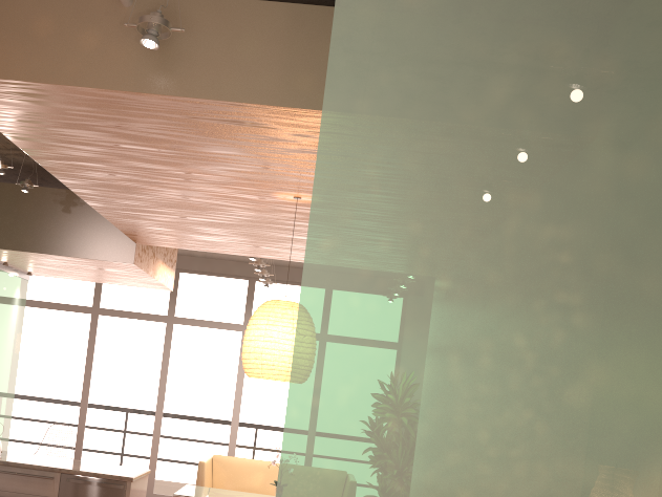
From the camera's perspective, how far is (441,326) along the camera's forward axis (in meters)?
2.47

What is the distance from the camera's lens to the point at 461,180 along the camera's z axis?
2.53 meters

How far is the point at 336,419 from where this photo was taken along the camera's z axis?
2427 millimetres

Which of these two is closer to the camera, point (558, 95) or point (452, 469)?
point (452, 469)

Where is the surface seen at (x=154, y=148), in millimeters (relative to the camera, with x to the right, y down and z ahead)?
(-846, -478, 4490)

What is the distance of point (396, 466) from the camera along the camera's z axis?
241 centimetres

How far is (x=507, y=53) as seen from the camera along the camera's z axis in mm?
2582

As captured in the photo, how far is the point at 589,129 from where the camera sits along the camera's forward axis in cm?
255

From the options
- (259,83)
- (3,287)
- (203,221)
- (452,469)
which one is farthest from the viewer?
(3,287)

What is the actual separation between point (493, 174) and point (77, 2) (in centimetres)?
198

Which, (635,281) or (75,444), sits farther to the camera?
(75,444)

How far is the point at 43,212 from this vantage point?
25.9 ft

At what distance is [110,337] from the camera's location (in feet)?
39.7

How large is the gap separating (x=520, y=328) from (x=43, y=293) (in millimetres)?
10645

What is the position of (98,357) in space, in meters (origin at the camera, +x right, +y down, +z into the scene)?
(-3.10, 1.43, 12.07)

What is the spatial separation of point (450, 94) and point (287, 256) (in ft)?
16.7

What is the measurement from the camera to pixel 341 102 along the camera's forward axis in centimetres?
256

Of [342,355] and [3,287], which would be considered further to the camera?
[3,287]

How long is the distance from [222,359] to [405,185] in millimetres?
9833

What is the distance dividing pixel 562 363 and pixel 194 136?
2.27 meters

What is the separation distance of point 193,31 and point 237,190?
1.64 meters

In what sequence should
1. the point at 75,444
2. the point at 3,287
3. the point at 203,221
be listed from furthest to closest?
the point at 75,444
the point at 3,287
the point at 203,221

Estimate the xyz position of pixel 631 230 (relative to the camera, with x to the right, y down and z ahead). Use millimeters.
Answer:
(775, -41, 2514)
